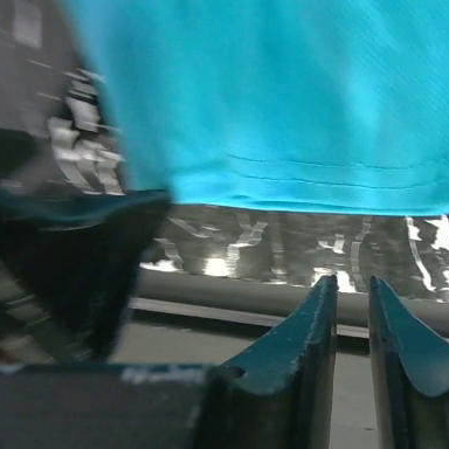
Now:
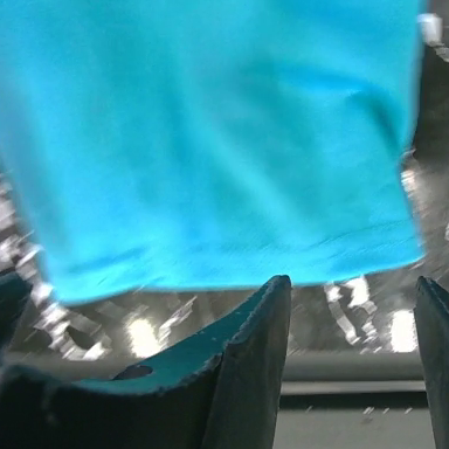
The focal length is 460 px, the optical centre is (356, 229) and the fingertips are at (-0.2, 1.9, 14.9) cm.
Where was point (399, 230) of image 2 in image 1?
out of view
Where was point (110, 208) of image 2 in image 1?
[193, 115]
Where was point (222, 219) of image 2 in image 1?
[309, 129]
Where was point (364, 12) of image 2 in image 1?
out of view
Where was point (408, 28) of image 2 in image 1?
out of view
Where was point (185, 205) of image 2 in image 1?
[270, 110]
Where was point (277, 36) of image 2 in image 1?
out of view
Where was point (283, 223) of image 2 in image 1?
[377, 138]
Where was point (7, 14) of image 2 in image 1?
out of view
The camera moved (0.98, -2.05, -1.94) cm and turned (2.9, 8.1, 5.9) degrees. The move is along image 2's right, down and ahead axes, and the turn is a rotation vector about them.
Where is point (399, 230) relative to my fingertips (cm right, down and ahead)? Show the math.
In image 1: out of view, so can't triangulate
Depth by eye ≈ 18.0 cm
Right of the camera = (x - centre x) × depth / focal length = (399 - 356) × 18.0 / 460 = 1.7 cm
Down from the camera = (y - centre y) × depth / focal length = (230 - 229) × 18.0 / 460 = 0.0 cm
Offset = (right, down, depth) - fingertips = (1.7, 0.0, 18.0) - (-0.2, 1.9, 14.9) = (1.9, -1.9, 3.1) cm
Would closing now pinch that exact spot? no
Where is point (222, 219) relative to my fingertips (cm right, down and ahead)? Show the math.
In image 1: (309, 129)
Lens distortion: small
With the camera's turn undone = (309, 129) rotated by (-2.9, -8.1, -5.9) degrees = (234, 160)
Parallax in y = 160 - 219 = -59 px
Pixels from centre = 160 - 229 = -69 px
Depth = (focal length × move down - pixels from centre × move ahead) / parallax = (460 × (-2.05) - (-69) × (-1.94)) / (-59) = (-943 - 133.86) / (-59) = -1076.86 / (-59) = 18.3 cm
Right of the camera = (x - centre x) × depth / focal length = (222 - 356) × 18.3 / 460 = -5.3 cm
Down from the camera = (y - centre y) × depth / focal length = (219 - 229) × 18.3 / 460 = -0.4 cm
Offset = (right, down, depth) - fingertips = (-5.3, -0.4, 18.3) - (-0.2, 1.9, 14.9) = (-5.1, -2.3, 3.4) cm
Would closing now pinch that exact spot? no
